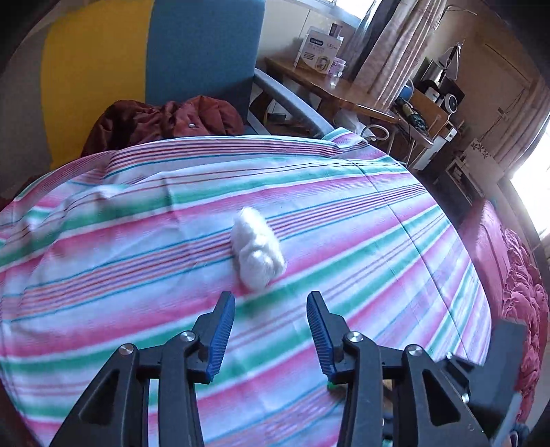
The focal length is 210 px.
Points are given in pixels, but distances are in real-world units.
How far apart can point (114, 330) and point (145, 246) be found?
3.42 inches

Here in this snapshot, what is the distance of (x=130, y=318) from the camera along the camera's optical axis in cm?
14.3

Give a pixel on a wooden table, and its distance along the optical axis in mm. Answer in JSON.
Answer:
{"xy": [309, 77], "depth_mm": 645}

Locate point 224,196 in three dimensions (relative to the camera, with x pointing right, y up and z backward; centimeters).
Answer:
(-5.3, 5.1, -23.7)

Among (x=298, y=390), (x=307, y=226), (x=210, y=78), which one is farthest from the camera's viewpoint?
(x=210, y=78)

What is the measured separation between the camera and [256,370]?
0.507 ft

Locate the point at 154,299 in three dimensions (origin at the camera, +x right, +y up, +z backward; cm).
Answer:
(-10.1, -5.2, -15.9)

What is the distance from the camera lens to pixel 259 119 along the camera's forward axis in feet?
3.300

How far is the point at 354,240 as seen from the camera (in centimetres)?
26.1

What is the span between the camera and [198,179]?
22.9cm

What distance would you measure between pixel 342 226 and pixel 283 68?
0.821 metres

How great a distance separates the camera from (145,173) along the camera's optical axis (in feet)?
0.664

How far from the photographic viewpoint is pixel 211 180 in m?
0.238

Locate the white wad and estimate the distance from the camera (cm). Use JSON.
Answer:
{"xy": [256, 253], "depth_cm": 17.3}

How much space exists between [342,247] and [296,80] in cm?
73.9

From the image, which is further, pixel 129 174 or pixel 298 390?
pixel 129 174

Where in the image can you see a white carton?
(318, 50)

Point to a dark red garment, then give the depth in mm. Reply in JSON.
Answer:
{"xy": [165, 120], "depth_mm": 307}

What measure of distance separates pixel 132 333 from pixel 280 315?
0.135 meters

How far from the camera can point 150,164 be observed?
208mm

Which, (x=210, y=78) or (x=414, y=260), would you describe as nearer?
(x=414, y=260)
